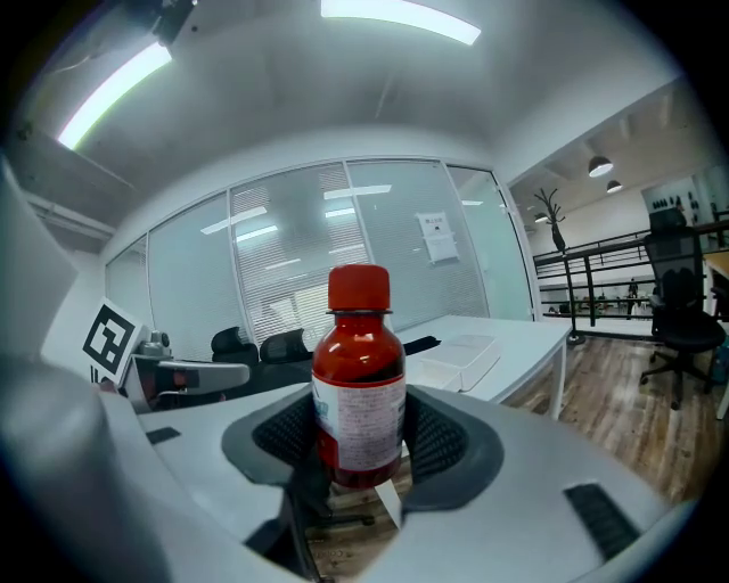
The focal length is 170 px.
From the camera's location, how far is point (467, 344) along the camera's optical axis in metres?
0.576

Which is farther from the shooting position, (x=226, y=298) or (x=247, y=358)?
(x=226, y=298)

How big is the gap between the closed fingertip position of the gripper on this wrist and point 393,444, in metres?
0.048

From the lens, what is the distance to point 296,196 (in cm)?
126.2

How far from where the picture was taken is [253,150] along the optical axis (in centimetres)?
121.6

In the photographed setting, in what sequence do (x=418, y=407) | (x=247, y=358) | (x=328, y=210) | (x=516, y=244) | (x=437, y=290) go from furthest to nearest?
(x=516, y=244) > (x=437, y=290) > (x=328, y=210) > (x=247, y=358) > (x=418, y=407)

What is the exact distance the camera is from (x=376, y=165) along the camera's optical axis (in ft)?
4.656

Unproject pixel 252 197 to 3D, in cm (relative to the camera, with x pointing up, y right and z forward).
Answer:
(83.2, -95.8, 119.3)

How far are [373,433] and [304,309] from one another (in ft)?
4.108

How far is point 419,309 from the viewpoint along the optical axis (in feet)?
4.592

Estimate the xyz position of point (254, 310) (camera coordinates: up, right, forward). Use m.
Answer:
(-0.114, -0.833, 1.165)

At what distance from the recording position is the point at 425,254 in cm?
143.9

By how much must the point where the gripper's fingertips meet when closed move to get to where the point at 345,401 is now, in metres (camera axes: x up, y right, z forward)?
(0.006, -0.001, -0.038)

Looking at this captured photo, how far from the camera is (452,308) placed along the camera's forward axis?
1459 mm

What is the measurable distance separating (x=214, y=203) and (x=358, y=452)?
6.336 ft

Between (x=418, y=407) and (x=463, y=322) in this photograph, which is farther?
(x=463, y=322)

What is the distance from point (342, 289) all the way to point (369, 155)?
1.883m

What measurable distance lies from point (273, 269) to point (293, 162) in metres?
1.026

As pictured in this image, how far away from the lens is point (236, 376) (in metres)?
0.157

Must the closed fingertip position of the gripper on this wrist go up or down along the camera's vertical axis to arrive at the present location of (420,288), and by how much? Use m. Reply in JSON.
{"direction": "up", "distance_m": 0.108}

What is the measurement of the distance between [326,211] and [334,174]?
38.8 cm

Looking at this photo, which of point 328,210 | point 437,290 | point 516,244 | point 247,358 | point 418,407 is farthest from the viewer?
point 516,244

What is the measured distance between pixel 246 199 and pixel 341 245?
0.932m

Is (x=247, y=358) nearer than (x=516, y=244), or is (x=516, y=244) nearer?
(x=247, y=358)

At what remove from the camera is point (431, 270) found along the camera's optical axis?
1.440m

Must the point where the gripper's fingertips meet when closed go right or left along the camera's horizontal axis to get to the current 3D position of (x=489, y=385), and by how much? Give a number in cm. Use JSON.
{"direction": "right", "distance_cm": 38.1}

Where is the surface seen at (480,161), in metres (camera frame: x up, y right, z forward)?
(1.778, 1.525, 1.674)
